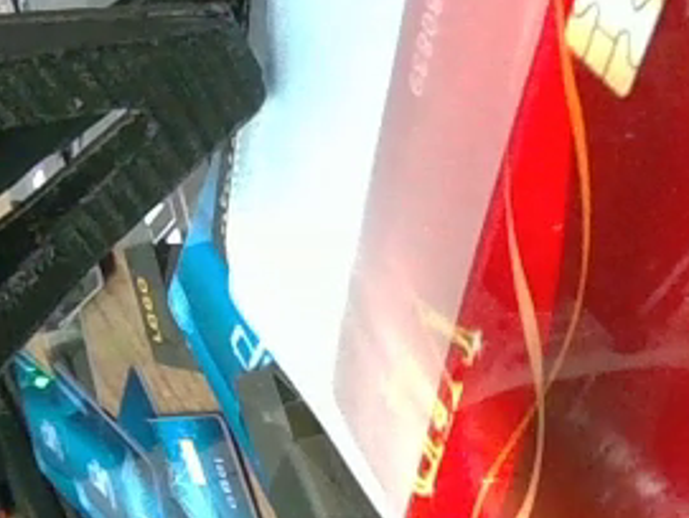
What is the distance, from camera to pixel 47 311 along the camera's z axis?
0.139 meters

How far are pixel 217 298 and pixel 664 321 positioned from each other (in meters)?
0.123

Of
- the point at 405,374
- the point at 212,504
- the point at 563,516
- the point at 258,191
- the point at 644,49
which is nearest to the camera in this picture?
the point at 644,49

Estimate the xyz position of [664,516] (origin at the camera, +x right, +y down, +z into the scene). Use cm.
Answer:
(2.6, 2.1, 7.9)

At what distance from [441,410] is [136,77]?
53 mm

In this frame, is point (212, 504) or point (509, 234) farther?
point (212, 504)

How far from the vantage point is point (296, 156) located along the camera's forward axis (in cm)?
12.8

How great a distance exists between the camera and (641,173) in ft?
0.241

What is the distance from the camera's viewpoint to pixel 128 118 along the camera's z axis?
0.429 feet

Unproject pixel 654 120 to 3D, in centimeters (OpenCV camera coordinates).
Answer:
(2.3, -1.0, 7.1)

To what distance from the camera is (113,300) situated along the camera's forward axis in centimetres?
25.7

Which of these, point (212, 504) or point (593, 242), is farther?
point (212, 504)

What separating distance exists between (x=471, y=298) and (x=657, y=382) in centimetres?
2.5

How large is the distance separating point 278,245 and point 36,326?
0.035 metres

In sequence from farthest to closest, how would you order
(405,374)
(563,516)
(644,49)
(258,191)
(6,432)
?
(6,432)
(258,191)
(405,374)
(563,516)
(644,49)

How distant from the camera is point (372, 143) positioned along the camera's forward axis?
0.361 feet

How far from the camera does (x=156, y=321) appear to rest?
22.1 centimetres

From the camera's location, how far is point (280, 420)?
0.177m

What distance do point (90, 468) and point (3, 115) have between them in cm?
22.7

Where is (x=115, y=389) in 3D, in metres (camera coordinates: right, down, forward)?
(-0.063, 0.036, 0.277)

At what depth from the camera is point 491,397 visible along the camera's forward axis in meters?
0.099

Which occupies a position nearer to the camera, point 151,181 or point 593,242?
point 593,242
